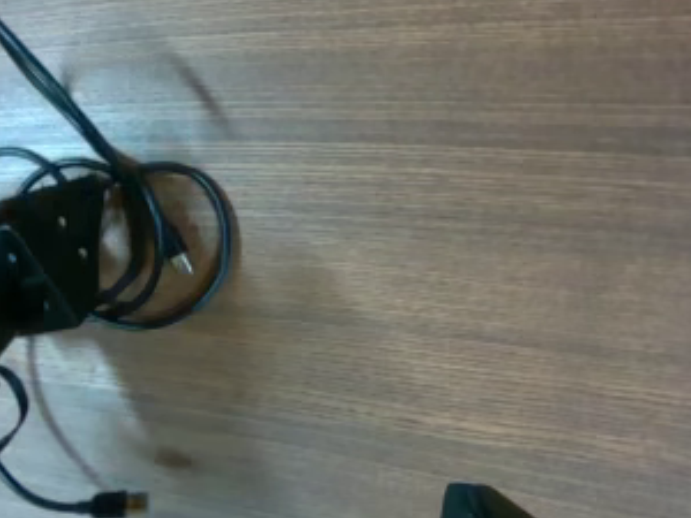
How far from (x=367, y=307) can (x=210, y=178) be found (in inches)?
4.68

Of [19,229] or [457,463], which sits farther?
[457,463]

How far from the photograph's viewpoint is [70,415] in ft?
1.458

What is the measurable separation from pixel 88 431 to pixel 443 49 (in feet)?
0.996

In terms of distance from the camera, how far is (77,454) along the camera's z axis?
0.442 meters

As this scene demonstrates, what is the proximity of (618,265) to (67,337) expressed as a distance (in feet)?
1.026

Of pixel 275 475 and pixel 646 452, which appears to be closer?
pixel 646 452

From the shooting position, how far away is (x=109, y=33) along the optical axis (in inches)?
17.97

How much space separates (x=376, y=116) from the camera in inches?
16.47

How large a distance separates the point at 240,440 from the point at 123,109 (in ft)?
0.703

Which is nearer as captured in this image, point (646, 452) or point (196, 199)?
point (646, 452)

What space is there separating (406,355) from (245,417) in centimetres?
9.7

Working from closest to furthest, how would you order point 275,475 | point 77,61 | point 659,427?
point 659,427 < point 275,475 < point 77,61

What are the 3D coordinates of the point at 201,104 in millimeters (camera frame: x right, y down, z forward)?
(-87, -93, 441)

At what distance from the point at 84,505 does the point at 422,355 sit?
223 mm

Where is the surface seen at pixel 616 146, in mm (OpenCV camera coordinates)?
(131, -56, 394)

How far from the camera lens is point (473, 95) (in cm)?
40.9

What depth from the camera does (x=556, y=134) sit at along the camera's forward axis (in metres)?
0.399

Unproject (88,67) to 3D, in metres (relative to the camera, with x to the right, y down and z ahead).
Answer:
(-0.164, -0.123, 0.458)

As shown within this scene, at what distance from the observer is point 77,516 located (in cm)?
43.9

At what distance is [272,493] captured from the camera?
416mm

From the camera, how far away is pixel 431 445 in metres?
0.401

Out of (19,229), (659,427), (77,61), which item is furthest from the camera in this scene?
(77,61)
